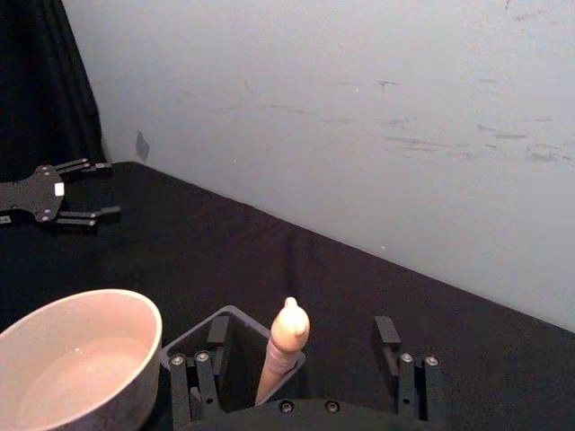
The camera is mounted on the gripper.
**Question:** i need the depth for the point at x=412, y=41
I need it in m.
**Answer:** Along the camera's viewing axis, the point at x=412, y=41 is 0.348 m out.

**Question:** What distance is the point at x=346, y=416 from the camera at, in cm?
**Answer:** From where the picture was taken, the point at x=346, y=416 is about 9.6 cm away.

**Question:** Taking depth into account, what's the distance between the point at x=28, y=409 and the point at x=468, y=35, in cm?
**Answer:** Measured in 3D, the distance from the point at x=28, y=409 to the point at x=468, y=35 is 47.9 cm.

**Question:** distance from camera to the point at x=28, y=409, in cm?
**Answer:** The point at x=28, y=409 sits 26.9 cm from the camera.

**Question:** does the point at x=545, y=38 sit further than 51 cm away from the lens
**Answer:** Nope.

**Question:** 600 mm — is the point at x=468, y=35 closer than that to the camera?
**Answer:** Yep.

